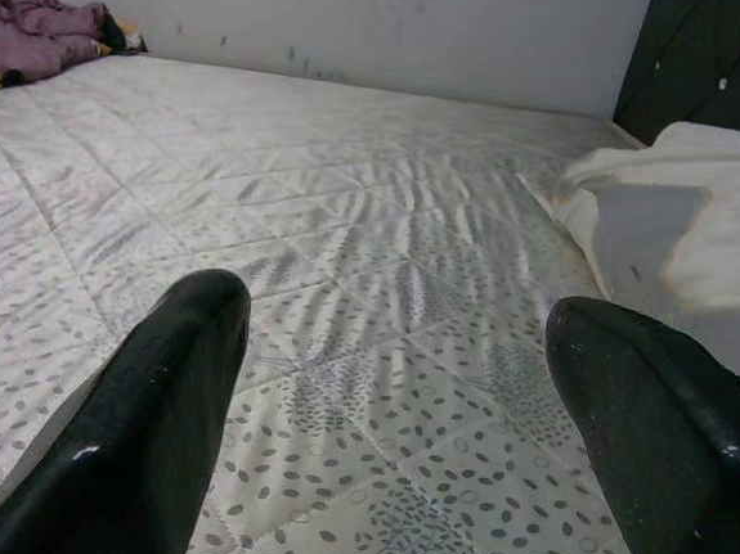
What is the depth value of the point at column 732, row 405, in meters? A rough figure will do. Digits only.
0.06
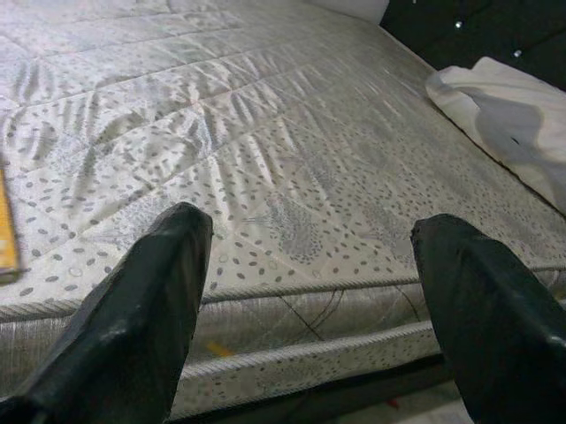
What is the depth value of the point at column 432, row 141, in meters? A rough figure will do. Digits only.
0.79
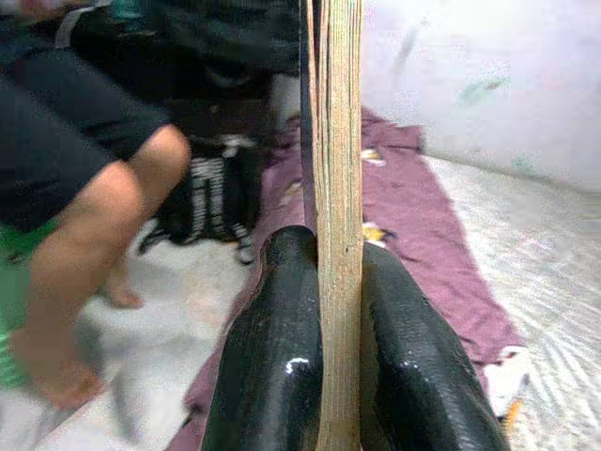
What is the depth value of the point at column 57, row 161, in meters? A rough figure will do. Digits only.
0.57
